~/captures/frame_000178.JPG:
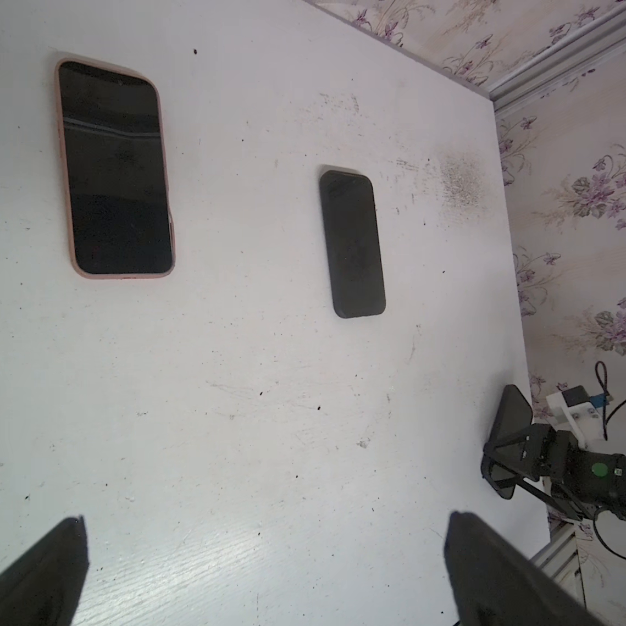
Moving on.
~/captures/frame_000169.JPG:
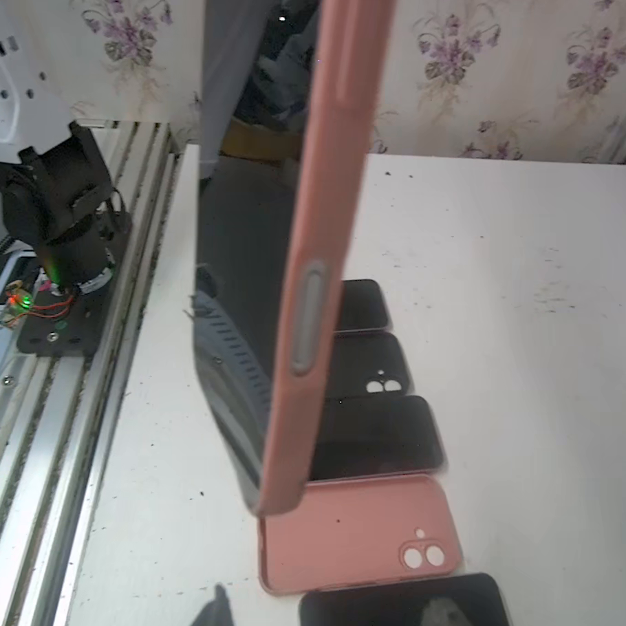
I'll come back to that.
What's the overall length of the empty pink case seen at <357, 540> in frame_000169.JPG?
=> 15.3 cm
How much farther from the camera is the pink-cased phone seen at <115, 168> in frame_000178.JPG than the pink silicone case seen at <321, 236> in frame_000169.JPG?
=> 20.6 cm
